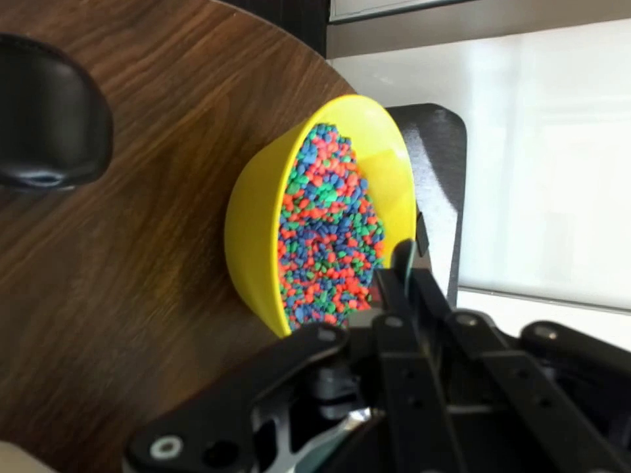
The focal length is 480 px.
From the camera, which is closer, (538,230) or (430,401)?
(430,401)

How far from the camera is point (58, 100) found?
15.8 centimetres

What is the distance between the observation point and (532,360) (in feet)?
0.33

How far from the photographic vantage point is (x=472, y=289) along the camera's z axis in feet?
6.66

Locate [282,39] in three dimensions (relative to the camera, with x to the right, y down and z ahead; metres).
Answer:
(-0.022, -0.134, 0.328)

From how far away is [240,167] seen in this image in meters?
0.31

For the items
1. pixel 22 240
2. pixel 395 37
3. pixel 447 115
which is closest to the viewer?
pixel 22 240

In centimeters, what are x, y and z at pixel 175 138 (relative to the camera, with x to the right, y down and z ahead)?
(-7.6, -5.3, 26.3)

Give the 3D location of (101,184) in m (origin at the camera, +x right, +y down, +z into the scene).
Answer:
(-0.102, -0.025, 0.231)

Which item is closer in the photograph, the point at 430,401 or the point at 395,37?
the point at 430,401

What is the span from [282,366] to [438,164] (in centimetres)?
151.7

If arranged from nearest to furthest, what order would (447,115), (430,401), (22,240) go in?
1. (430,401)
2. (22,240)
3. (447,115)

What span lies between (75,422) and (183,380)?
0.214 feet

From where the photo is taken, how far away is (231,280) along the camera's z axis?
301 millimetres

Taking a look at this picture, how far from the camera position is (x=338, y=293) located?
35.8cm

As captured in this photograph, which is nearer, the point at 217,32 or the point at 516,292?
the point at 217,32

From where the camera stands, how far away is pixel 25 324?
20.9cm

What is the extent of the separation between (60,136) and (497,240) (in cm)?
192.9

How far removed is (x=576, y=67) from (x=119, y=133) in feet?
6.06

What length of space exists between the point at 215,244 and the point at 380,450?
0.23 m

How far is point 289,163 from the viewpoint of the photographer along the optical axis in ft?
0.80

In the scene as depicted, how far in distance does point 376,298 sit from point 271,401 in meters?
0.07

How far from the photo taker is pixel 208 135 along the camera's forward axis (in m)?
0.28
